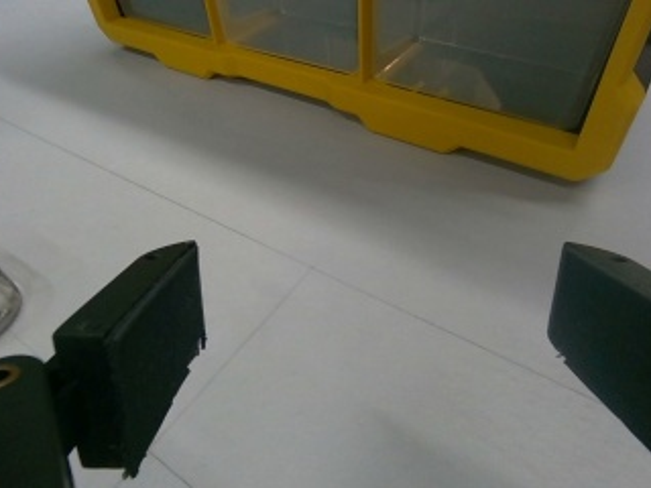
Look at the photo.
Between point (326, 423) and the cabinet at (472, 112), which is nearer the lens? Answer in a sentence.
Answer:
Point (326, 423) is in front.
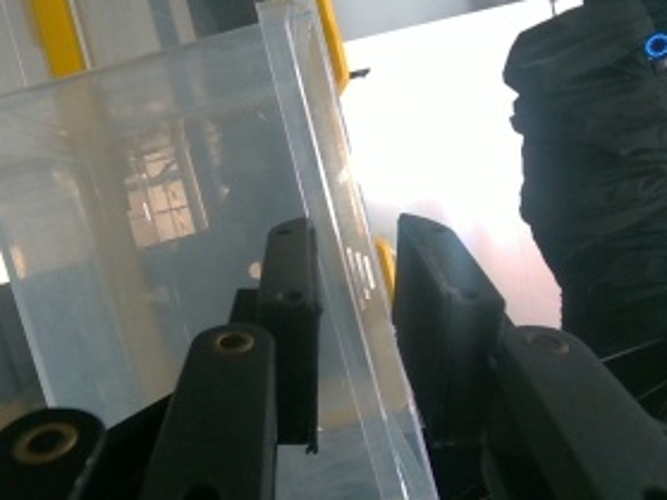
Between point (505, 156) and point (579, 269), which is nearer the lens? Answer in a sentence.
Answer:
Point (579, 269) is in front.
